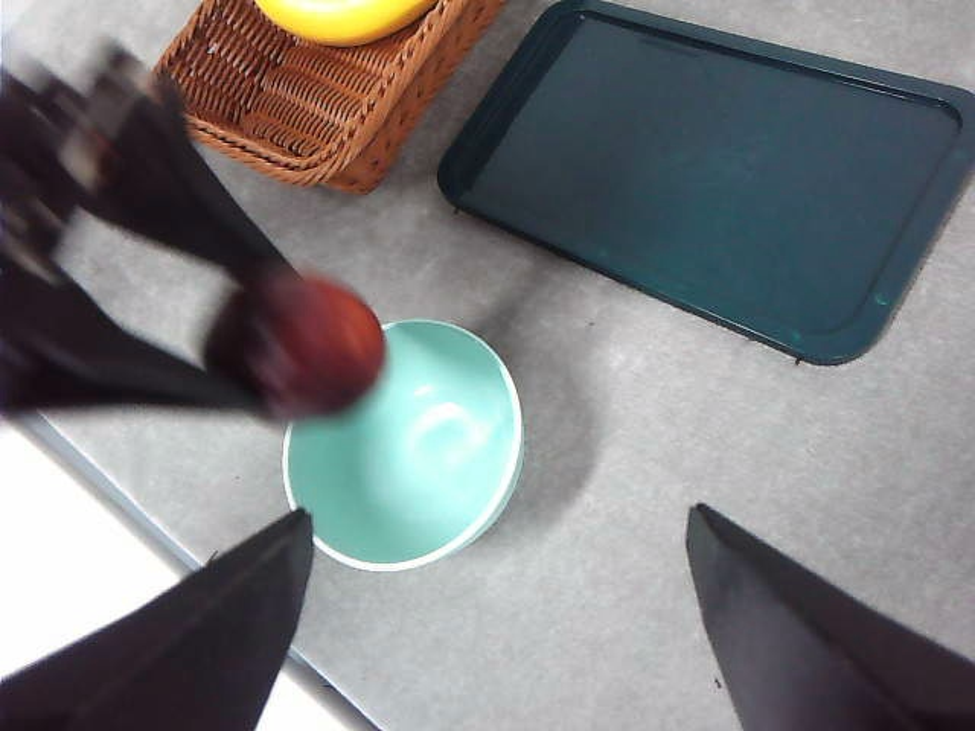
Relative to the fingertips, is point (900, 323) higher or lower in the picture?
Higher

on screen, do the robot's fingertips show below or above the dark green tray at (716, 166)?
Below

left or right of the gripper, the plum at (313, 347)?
Left

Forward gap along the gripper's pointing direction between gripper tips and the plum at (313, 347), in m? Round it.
0.09 meters

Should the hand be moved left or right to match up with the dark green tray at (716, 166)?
Right

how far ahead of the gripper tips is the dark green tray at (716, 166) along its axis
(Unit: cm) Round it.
29 centimeters

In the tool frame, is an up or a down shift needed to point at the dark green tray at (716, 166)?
Up

